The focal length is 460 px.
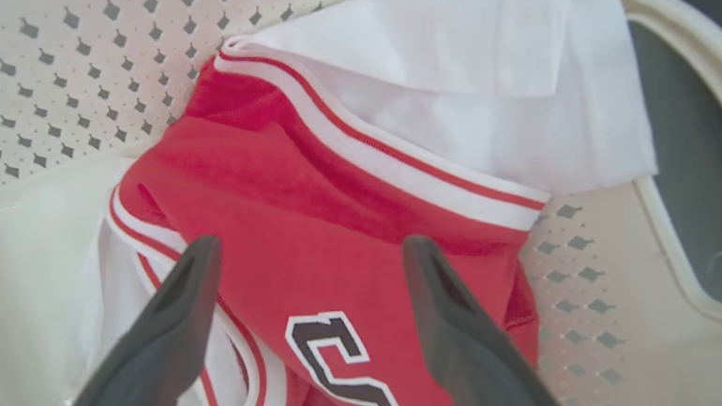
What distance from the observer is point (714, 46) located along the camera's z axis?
0.109 m

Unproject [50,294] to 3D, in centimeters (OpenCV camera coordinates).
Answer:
(-14.8, 4.4, 20.7)

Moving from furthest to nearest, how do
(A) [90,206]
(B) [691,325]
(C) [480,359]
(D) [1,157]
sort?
(A) [90,206] > (D) [1,157] > (B) [691,325] > (C) [480,359]

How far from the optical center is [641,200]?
5.49 inches

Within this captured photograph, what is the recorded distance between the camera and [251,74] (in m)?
0.171

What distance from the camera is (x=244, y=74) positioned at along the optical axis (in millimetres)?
172

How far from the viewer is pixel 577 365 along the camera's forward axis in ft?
0.534

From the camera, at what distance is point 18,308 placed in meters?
0.202

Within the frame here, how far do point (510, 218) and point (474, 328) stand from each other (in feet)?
0.292

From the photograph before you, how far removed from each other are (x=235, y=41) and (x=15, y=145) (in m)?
0.107

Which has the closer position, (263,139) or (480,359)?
(480,359)

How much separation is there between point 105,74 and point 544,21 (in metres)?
0.154

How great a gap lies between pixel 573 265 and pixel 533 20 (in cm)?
8.1

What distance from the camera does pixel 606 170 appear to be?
0.469 ft

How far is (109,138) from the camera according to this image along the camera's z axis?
0.675 ft

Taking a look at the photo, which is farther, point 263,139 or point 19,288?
point 19,288

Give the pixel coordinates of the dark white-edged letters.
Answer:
[366,393]

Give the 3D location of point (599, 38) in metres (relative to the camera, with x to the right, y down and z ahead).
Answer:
(0.067, -0.046, 0.133)
